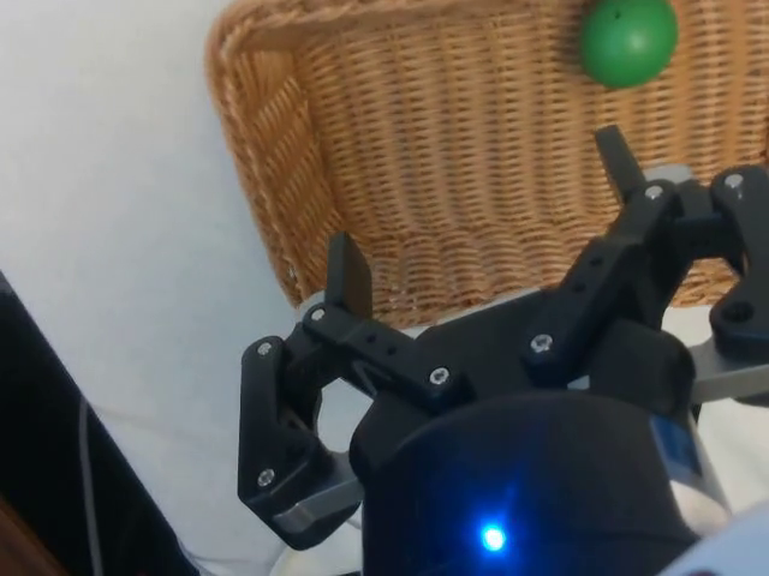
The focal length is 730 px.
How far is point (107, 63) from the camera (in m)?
0.40
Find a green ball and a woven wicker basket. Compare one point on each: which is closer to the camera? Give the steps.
Green ball: at (629, 41), depth ≈ 31.8 cm
Woven wicker basket: at (421, 126), depth ≈ 39.7 cm
Comparison: 31.8 < 39.7
Closer: green ball
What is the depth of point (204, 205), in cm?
46.0
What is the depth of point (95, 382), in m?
0.58
